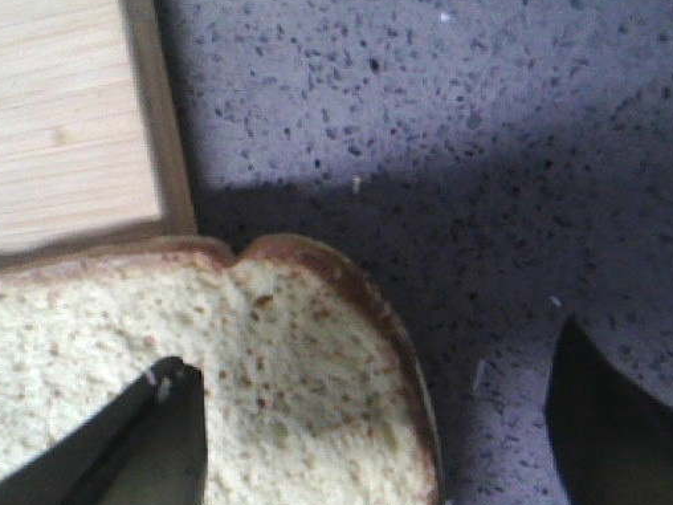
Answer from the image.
Is the spot at (x=146, y=483) nearer the camera than the spot at (x=541, y=245) is?
yes
Is the spot at (x=594, y=357) nearer the camera than the spot at (x=129, y=281) is?
yes
Depth estimate for the spot at (x=651, y=98), please. I need it in cm.
14.5 cm
For this image, determine the depth of the spot at (x=17, y=341). I need it in cm.
15.7 cm
How far away does the spot at (x=24, y=53) sit from the point where this was shot, in cm?
15.9 cm
what's the real distance the spot at (x=146, y=483) to the spot at (x=541, y=245)
I need it in cm.
10.3 cm
